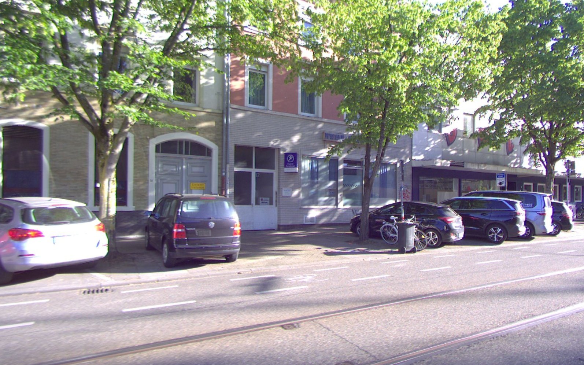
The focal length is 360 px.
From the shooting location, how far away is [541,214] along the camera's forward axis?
1430cm

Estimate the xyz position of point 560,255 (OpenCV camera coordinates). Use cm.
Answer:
(737, 191, 952)

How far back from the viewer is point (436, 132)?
2107 centimetres

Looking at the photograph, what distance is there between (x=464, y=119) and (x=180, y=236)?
2119cm

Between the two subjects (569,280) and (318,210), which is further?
(318,210)

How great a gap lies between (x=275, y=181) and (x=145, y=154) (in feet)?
18.0

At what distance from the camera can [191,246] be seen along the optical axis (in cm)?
801

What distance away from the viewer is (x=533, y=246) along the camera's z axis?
11575mm

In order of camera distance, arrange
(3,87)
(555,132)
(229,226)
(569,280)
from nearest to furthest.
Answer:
(569,280)
(229,226)
(3,87)
(555,132)

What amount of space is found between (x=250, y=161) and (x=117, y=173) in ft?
17.3

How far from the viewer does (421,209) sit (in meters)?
13.4

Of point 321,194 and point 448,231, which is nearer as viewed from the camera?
point 448,231

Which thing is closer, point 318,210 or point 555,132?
point 318,210

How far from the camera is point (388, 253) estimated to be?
34.4 ft

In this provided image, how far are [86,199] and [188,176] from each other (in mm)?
3536

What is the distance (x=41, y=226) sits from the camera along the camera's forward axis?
6697 millimetres

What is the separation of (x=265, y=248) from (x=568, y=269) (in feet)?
25.1

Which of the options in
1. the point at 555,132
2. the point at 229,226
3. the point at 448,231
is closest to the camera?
the point at 229,226

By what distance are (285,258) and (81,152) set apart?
8.23m

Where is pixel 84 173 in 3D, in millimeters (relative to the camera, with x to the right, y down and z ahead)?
(-7097, -282, 12694)

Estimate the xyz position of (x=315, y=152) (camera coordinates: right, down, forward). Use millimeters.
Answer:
(1120, -1355, 17111)

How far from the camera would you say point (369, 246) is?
1146 cm

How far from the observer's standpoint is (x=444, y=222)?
1176 cm
